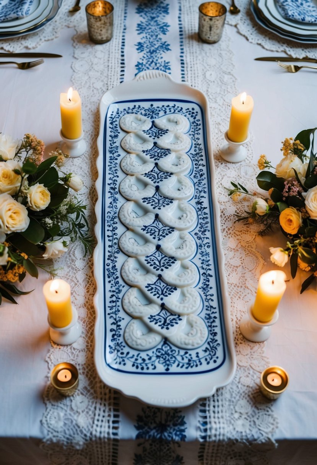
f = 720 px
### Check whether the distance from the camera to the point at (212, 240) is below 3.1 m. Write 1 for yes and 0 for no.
1

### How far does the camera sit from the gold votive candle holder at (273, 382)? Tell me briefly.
1.21 m.

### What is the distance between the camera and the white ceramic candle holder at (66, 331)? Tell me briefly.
That's 1.25 m.

